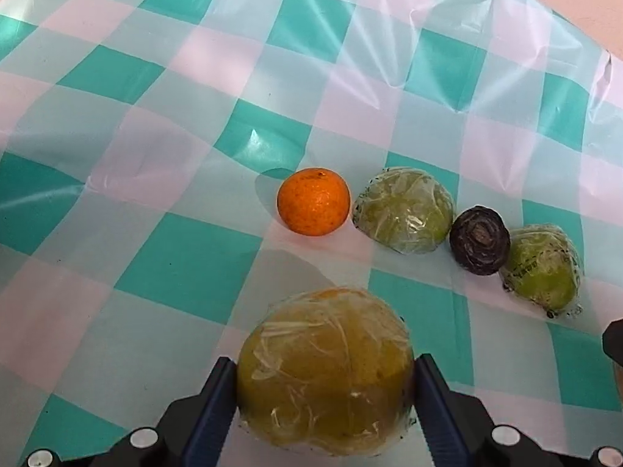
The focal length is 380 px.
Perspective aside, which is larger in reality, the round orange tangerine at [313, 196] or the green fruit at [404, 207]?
The green fruit
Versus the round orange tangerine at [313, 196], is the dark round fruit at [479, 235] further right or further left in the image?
Right
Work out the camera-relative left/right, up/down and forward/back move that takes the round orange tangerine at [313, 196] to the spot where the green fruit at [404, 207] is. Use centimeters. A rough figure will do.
Right by 5 cm / down by 0 cm / forward by 1 cm
